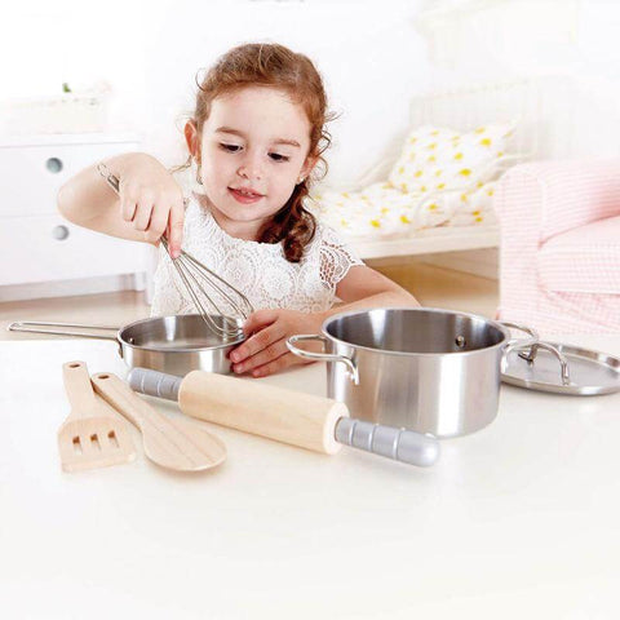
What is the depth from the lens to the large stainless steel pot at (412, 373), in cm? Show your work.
Opposite edges: (286, 346), (500, 384)
Actual size across the line of sight: about 16.0 cm
Apparent size = sqrt((500 - 286)^2 + (384 - 346)^2) = 217 px
Focal length: about 800 px
Distance = focal length * actual size / apparent size = 800 * 16.0 / 217 = 59.0 cm
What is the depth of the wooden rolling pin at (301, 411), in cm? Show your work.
Opposite edges: (127, 376), (438, 454)
Actual size across the line of sight: about 23.9 cm
Apparent size = sqrt((438 - 127)^2 + (454 - 376)^2) = 321 px
Distance = focal length * actual size / apparent size = 800 * 23.9 / 321 = 59.6 cm
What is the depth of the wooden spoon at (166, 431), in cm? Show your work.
Opposite edges: (90, 381), (225, 462)
Actual size across the line of sight: about 11.3 cm
Apparent size = sqrt((225 - 90)^2 + (462 - 381)^2) = 157 px
Distance = focal length * actual size / apparent size = 800 * 11.3 / 157 = 57.6 cm
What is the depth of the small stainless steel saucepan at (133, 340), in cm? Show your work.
Opposite edges: (8, 330), (231, 330)
Actual size across the line of sight: about 21.9 cm
Apparent size = 231 - 8 = 223 px
Distance = focal length * actual size / apparent size = 800 * 21.9 / 223 = 78.6 cm
